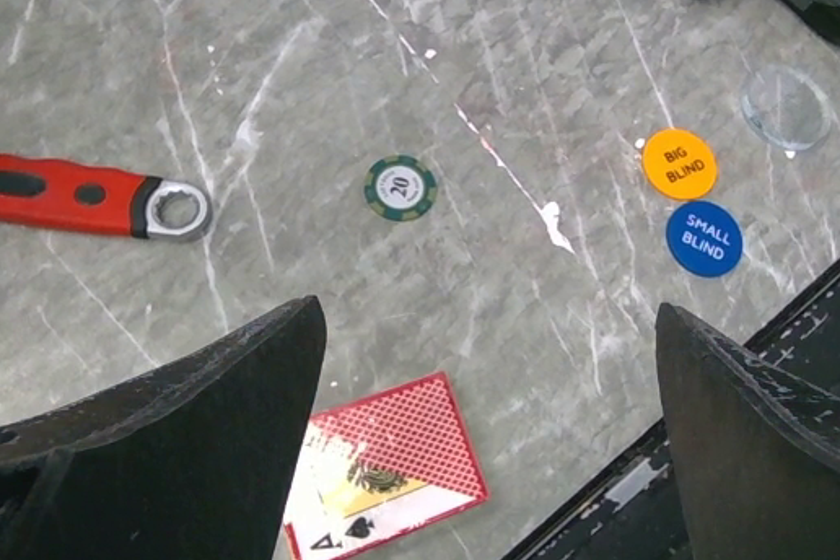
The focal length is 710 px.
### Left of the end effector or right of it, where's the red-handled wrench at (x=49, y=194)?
left

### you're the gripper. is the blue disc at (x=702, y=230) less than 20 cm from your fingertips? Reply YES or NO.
NO

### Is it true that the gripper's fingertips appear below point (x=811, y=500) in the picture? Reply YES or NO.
NO

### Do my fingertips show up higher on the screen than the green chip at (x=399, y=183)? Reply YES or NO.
NO

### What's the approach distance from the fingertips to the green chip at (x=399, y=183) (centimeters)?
approx. 19.3 cm

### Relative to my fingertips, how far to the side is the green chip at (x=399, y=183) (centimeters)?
6.2 cm to the left

